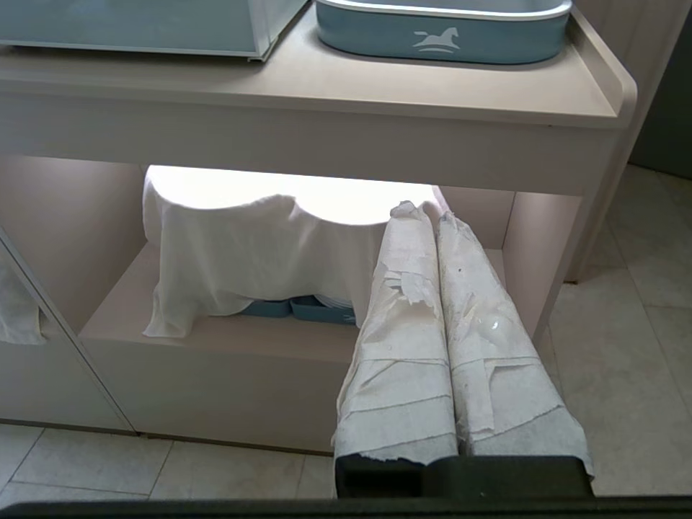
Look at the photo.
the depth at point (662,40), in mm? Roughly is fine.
989 mm
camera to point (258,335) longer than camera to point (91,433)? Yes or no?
No
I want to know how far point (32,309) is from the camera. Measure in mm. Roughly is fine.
947 mm
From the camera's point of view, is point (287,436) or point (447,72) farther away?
Point (287,436)
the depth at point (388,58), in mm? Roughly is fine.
592 mm
